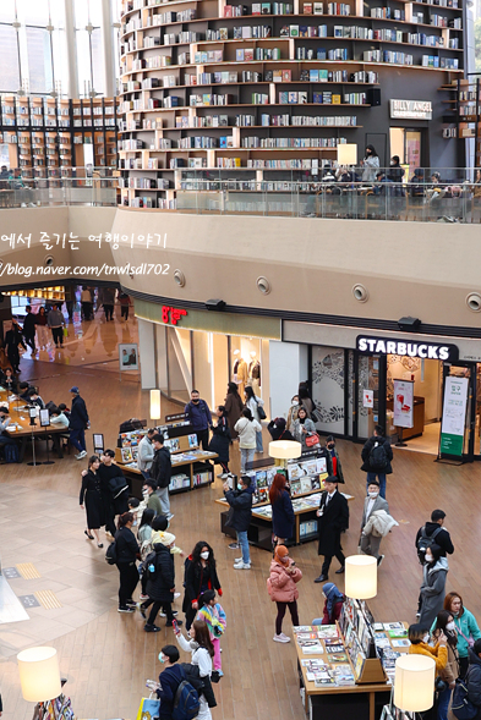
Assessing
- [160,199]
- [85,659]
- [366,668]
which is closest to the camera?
[366,668]

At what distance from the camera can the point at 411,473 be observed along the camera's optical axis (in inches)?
745

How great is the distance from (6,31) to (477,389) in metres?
30.6

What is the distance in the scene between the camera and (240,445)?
19.7 m

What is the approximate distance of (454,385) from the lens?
19.6 meters

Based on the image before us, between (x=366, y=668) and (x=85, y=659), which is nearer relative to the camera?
(x=366, y=668)

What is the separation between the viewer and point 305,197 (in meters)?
21.3

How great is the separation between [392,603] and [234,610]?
6.03ft

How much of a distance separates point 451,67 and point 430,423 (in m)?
10.1

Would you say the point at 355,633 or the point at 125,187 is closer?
the point at 355,633

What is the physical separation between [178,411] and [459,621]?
15984 millimetres

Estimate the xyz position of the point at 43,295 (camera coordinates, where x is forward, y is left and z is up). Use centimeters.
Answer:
(3697, 613, 190)

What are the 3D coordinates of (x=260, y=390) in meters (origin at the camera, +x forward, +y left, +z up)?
(23.06, -0.41, -0.65)

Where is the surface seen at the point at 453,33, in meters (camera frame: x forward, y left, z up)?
(27.80, -5.04, 7.53)

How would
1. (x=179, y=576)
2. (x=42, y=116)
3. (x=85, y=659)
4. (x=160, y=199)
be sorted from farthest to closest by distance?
(x=42, y=116) > (x=160, y=199) > (x=179, y=576) > (x=85, y=659)

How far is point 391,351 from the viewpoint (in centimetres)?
2015

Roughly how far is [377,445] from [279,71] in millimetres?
11917

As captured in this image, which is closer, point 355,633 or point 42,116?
point 355,633

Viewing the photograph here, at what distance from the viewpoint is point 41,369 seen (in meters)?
30.4

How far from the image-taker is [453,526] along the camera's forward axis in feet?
51.8

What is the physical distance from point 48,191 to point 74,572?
16196mm

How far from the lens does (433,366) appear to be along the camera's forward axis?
2101 cm

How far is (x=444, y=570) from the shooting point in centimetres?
1033
